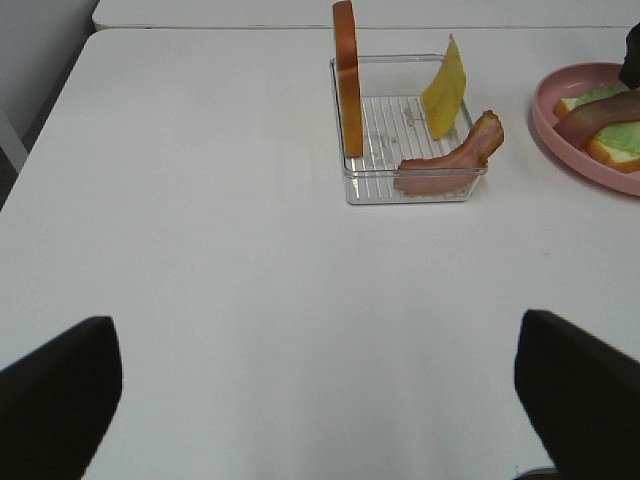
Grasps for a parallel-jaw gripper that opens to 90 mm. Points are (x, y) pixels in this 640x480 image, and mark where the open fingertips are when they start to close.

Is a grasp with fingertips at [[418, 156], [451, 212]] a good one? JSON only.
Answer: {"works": true}

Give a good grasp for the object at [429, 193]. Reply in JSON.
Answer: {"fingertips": [[403, 157], [420, 204]]}

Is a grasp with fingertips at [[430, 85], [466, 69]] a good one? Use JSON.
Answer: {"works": true}

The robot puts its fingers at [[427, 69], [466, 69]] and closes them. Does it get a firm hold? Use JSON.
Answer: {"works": true}

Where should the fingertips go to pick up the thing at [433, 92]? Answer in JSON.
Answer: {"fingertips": [[428, 81], [474, 82]]}

